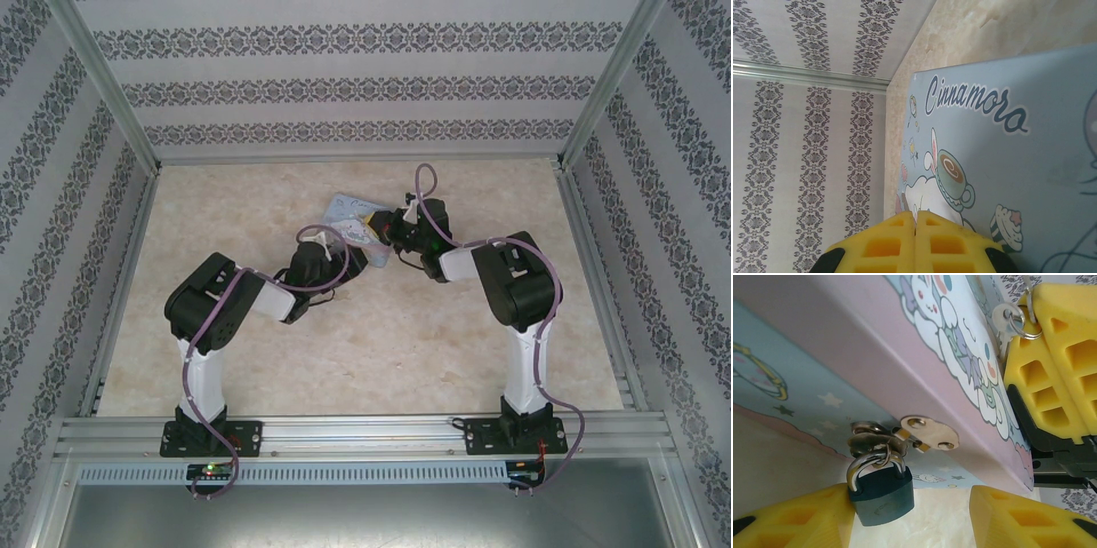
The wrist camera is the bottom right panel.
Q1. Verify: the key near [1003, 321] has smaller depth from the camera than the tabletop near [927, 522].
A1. Yep.

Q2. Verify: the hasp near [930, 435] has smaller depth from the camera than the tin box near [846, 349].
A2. Nope.

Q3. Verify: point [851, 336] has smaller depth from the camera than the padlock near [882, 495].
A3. Yep.

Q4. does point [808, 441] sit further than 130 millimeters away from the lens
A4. Nope.

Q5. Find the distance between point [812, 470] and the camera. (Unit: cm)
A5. Its depth is about 10.0 centimeters.

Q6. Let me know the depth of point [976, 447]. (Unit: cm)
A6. I'd estimate 7.0 centimeters.

